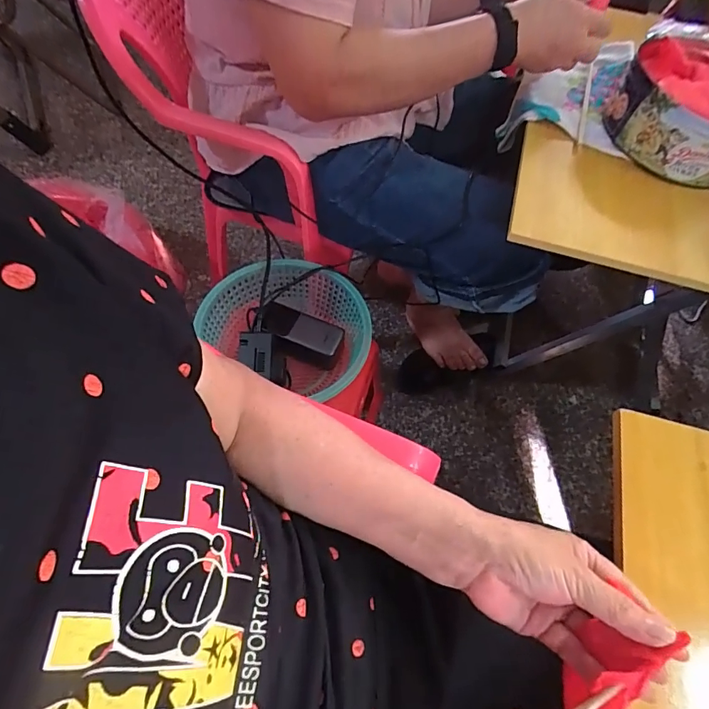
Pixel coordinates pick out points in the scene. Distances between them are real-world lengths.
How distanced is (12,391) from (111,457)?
4.4 cm

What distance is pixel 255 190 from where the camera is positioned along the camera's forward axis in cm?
71.0

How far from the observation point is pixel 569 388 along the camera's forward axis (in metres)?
0.996

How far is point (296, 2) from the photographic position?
1.495 ft

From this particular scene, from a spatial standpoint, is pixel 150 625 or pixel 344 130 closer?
pixel 150 625

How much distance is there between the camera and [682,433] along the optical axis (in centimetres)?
41.3

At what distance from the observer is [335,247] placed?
2.598 feet

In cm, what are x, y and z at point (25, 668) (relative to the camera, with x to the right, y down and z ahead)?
(-10.7, 10.3, 15.0)

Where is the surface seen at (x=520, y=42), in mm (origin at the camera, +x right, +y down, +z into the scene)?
(202, -378, 526)

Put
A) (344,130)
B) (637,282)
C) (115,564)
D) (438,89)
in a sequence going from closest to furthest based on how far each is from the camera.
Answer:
(115,564)
(438,89)
(344,130)
(637,282)

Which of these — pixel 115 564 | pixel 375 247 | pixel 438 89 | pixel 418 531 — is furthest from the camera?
pixel 375 247

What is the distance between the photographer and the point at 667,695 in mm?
316

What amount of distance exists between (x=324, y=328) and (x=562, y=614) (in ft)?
1.507

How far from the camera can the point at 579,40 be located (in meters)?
0.517

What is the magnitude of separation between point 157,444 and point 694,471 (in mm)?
447

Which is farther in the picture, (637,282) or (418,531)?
(637,282)

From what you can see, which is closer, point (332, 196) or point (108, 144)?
point (332, 196)

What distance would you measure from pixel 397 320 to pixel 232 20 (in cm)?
66.0

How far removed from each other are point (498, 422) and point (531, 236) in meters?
0.565

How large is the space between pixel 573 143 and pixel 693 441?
38.3 centimetres

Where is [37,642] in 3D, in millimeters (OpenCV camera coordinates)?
(-106, 96, 153)

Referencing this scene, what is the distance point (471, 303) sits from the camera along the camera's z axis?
2.293ft

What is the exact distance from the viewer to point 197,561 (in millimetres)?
201
